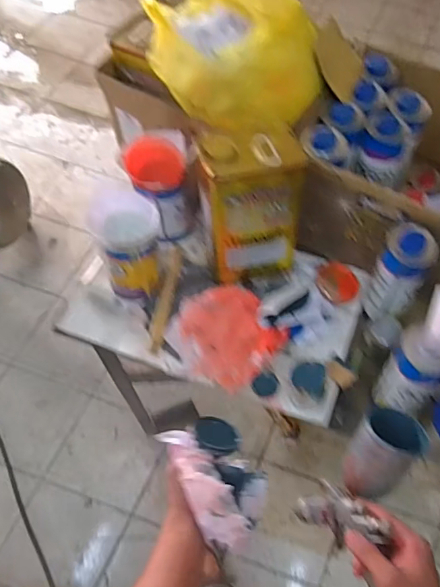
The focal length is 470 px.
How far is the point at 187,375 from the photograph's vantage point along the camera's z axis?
33.82 inches

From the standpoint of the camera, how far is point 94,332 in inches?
36.67

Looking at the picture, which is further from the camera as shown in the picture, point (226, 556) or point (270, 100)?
point (226, 556)

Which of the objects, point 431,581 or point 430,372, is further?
point 430,372

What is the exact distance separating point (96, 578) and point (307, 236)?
1.076 meters

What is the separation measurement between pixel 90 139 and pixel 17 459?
1.425 meters

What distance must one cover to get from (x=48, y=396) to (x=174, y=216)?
867 millimetres

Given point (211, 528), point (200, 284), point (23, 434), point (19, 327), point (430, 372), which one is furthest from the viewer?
point (19, 327)

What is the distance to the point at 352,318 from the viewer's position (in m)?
0.913

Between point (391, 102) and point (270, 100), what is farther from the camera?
point (391, 102)

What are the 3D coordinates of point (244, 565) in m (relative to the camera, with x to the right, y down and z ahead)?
(0.067, 0.785, 1.235)

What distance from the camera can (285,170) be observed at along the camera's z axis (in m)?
0.812

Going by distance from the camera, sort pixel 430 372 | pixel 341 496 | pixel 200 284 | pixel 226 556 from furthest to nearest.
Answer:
pixel 226 556
pixel 200 284
pixel 430 372
pixel 341 496

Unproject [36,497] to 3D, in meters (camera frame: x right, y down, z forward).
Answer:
(-0.543, 0.615, 1.397)

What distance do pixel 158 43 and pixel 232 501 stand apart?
705mm

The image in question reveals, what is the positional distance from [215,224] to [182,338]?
0.211m

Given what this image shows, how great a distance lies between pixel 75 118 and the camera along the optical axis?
98.05 inches

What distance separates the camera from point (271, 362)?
2.832 ft

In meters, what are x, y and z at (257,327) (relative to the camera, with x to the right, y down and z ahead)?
(0.073, 0.068, 0.889)

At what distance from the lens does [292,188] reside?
32.73 inches

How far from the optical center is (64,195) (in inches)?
84.89

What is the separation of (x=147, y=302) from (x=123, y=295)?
0.049m

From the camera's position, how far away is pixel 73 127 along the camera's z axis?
2319mm
